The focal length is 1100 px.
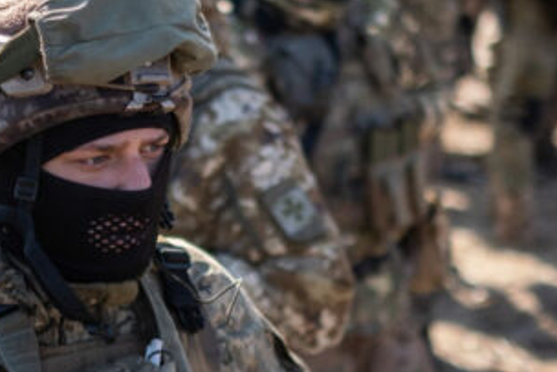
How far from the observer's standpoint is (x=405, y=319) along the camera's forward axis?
4.27 m

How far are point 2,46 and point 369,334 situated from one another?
239 centimetres

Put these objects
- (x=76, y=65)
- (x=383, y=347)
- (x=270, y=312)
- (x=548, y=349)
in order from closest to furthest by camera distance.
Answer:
(x=76, y=65), (x=270, y=312), (x=383, y=347), (x=548, y=349)

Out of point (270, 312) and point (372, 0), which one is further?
point (372, 0)

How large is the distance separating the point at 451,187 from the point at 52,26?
7.65 meters

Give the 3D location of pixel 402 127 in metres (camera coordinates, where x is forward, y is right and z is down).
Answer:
(4.15, 0.45, -0.22)

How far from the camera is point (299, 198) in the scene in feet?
10.8

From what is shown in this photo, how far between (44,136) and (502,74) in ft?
20.9

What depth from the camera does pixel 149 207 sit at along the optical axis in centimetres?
215

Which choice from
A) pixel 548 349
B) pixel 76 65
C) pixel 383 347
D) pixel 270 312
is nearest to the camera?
pixel 76 65

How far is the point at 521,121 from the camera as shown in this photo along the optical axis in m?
7.81

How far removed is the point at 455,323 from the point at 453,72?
2488mm

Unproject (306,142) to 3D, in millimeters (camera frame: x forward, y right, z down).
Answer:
(4050, 101, -161)

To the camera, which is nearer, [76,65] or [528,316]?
[76,65]

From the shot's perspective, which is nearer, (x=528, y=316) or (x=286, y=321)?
(x=286, y=321)

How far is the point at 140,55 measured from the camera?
199 centimetres

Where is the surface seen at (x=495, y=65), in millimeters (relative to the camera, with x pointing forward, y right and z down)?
(8201, 1569, -883)

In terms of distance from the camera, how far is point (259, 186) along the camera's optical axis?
10.8 ft

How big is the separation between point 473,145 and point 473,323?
3.62 meters

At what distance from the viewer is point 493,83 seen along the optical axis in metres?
8.16

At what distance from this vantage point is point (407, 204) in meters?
4.19

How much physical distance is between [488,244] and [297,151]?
5.12m

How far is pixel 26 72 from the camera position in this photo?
78.8 inches
